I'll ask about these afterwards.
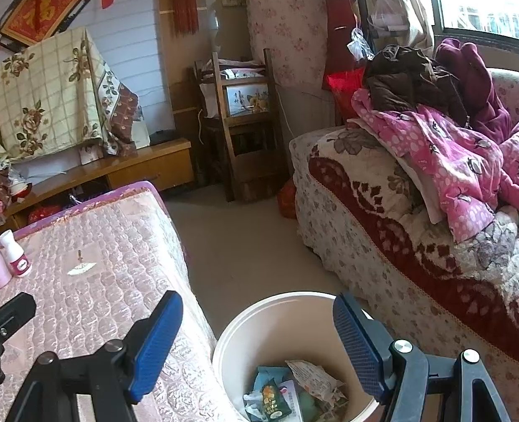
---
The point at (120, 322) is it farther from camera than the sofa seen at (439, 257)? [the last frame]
no
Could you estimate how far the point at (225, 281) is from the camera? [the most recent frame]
roughly 102 centimetres
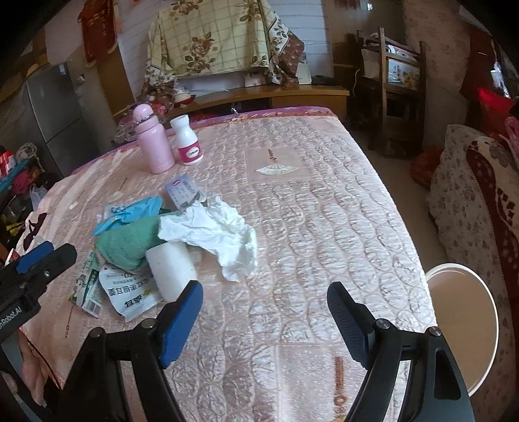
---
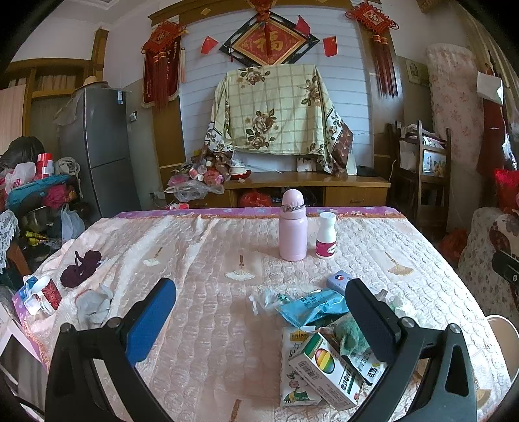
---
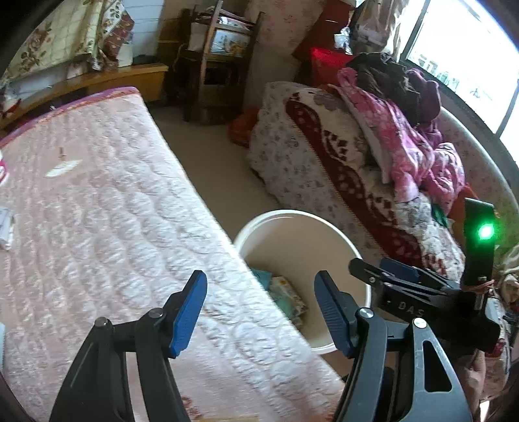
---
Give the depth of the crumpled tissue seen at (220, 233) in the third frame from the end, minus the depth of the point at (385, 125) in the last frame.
-25 centimetres
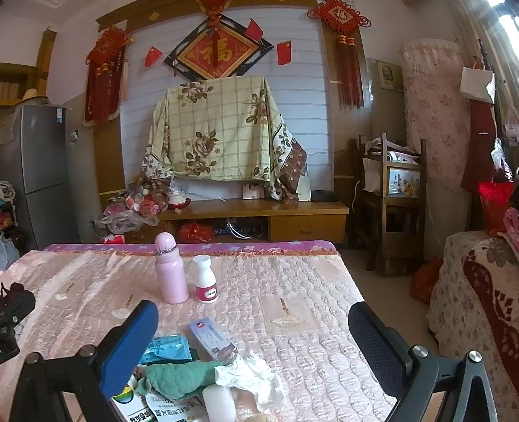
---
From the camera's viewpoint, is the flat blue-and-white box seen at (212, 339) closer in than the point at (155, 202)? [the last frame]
yes
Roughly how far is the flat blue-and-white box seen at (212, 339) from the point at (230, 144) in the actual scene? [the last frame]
roughly 144 centimetres
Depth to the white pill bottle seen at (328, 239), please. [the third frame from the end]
roughly 45 centimetres
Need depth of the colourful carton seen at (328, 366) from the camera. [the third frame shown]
roughly 17 centimetres
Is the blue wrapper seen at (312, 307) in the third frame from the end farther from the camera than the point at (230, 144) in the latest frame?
no
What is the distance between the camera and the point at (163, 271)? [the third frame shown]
roughly 47 centimetres
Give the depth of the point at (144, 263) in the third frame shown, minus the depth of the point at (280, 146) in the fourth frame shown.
-28 centimetres
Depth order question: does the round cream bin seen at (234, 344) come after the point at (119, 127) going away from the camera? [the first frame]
no
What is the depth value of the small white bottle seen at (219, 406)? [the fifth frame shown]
roughly 20 centimetres
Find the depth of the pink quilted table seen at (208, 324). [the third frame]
roughly 32 centimetres
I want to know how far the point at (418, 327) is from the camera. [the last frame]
roughly 81 centimetres
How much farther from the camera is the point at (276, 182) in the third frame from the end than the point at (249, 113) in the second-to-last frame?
34 centimetres
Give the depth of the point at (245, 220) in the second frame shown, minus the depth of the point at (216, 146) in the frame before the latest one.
-84 centimetres
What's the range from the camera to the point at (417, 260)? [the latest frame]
roughly 127 centimetres
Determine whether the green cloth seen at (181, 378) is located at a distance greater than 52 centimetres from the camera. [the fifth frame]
no
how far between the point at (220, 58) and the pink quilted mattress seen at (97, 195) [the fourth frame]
roughly 130 centimetres
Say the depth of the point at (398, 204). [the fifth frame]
roughly 130 centimetres
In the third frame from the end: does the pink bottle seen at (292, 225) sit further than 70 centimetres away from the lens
no
